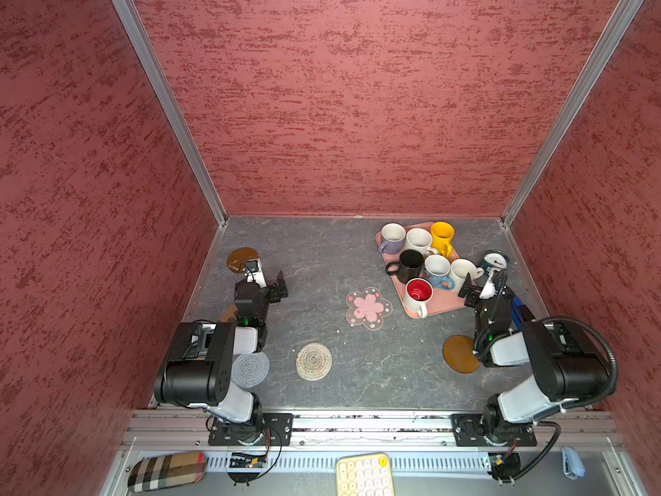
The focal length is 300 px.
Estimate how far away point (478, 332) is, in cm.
76.9
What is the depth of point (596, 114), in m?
0.82
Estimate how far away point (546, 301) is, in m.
1.04
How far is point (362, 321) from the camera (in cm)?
94.6
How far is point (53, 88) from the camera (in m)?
0.56
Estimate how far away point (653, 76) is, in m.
0.67
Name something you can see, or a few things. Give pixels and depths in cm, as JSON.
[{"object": "plaid glasses case", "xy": [157, 470], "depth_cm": 68.1}]
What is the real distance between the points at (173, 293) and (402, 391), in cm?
76.5
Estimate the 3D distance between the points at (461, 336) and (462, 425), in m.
0.25
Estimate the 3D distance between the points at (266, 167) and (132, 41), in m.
0.47
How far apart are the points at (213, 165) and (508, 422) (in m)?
1.16
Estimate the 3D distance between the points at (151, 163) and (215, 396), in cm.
70.4
